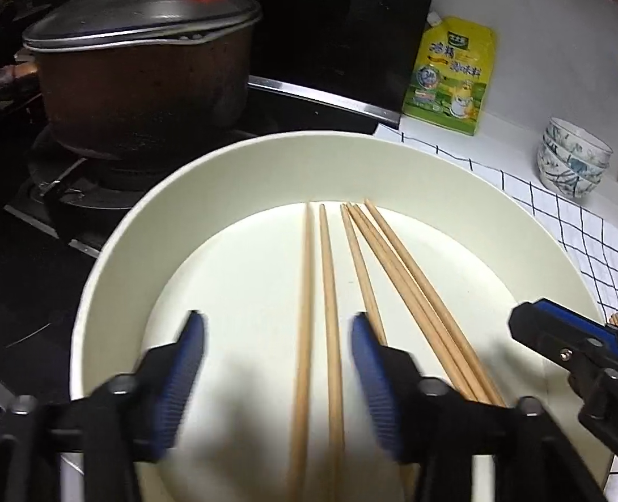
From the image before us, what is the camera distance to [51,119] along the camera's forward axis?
0.621ft

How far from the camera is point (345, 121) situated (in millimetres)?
435

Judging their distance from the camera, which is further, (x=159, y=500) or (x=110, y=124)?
(x=110, y=124)

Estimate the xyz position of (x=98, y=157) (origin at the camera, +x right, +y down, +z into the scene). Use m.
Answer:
(-0.149, -0.065, 0.208)

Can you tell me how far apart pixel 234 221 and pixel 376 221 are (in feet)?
0.347

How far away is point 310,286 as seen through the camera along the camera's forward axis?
213 mm

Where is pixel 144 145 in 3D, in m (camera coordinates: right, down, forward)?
(-0.108, -0.070, 0.204)

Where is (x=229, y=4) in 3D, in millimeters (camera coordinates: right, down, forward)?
(-50, -166, 187)

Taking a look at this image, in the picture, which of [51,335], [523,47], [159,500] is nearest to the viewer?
[159,500]

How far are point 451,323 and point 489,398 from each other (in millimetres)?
55

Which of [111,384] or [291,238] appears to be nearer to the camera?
[111,384]

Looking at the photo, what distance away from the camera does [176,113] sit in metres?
0.200

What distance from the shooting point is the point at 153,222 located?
6.56 inches

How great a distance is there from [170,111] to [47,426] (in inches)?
7.61

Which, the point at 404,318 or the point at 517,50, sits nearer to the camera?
the point at 404,318

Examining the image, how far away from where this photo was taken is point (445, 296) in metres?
0.228

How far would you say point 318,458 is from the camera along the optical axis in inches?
5.75

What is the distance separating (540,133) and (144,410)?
634mm

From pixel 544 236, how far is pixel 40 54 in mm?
366

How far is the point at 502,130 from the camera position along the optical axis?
19.14 inches

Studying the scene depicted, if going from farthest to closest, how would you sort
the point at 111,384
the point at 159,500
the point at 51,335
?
the point at 51,335, the point at 159,500, the point at 111,384

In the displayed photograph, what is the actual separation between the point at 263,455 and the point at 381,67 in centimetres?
45.8

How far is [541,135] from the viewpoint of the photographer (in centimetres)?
47.1
